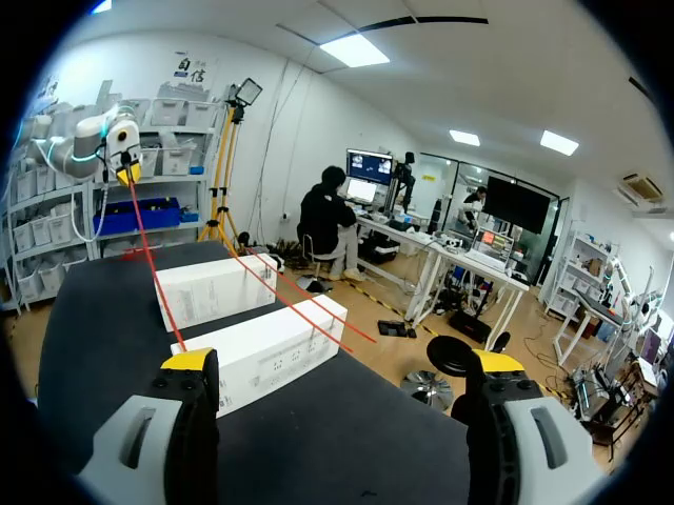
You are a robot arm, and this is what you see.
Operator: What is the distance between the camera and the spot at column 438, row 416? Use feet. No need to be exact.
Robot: 1ft
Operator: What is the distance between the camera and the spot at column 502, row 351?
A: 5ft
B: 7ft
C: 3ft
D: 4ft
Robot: A
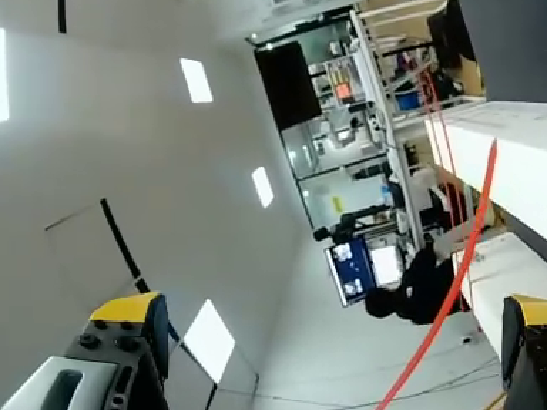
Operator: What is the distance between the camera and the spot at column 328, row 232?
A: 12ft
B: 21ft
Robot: A
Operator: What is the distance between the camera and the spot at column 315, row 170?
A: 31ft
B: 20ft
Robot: B
